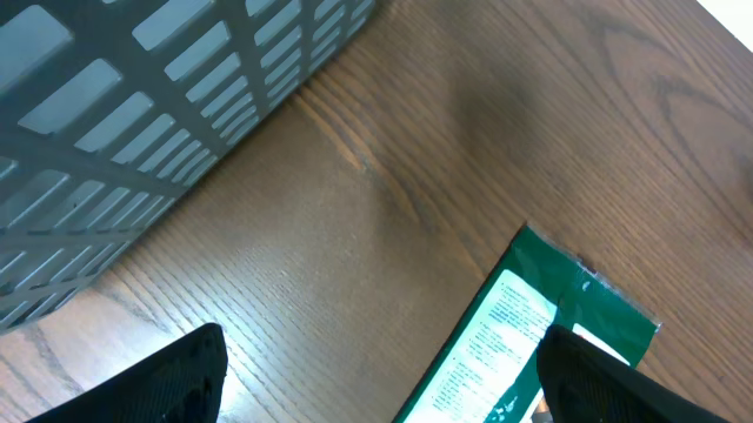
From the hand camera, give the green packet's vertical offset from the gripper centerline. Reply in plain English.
Measured in the wrist cam image, the green packet's vertical distance from the end effector's aim line is 17.1 cm down.
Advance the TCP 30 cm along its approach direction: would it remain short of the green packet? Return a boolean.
False
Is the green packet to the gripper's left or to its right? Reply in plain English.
The side of the gripper that the green packet is on is the right.
